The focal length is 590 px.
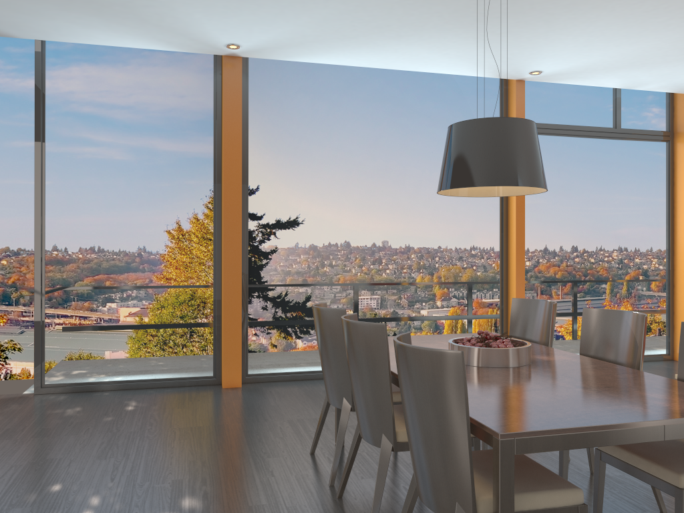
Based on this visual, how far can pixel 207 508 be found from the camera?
117 inches

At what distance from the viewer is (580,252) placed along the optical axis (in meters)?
6.80

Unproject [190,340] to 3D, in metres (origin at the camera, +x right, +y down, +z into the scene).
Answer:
(-1.46, 0.86, 5.71)

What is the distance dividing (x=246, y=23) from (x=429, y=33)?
5.05 feet

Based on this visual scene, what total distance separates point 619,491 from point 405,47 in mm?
3950

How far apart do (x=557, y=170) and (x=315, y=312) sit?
4359 mm

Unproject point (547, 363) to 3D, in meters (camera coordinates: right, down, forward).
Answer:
(1.06, 0.58, 3.07)

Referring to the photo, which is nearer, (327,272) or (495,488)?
(495,488)

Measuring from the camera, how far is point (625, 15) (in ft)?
15.2

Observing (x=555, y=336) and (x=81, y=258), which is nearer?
(x=81, y=258)

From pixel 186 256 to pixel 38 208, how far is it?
1.37 m

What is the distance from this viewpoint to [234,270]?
562cm

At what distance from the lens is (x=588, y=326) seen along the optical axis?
11.1 feet

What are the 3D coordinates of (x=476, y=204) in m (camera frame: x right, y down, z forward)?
(1.47, -0.51, 6.48)

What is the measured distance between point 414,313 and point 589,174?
2.66 meters

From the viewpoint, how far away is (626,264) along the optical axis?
22.8 feet

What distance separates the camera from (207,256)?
5.75 meters

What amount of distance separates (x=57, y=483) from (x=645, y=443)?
9.84 feet

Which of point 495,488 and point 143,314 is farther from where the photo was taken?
point 143,314

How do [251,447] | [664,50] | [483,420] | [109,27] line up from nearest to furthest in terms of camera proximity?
1. [483,420]
2. [251,447]
3. [109,27]
4. [664,50]

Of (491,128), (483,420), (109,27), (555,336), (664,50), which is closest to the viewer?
(483,420)

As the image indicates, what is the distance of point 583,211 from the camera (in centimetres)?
682

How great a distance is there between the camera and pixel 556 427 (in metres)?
1.93
